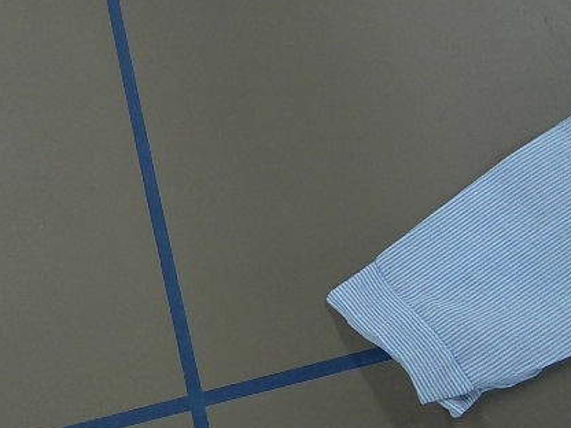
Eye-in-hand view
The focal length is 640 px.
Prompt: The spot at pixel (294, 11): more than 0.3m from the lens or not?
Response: yep

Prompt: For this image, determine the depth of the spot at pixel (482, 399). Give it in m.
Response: 0.419m

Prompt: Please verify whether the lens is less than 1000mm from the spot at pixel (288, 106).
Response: yep

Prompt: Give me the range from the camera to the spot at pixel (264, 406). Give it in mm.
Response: 423mm

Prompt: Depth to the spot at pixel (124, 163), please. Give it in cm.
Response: 48.0cm

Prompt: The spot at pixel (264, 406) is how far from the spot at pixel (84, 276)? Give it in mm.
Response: 159mm

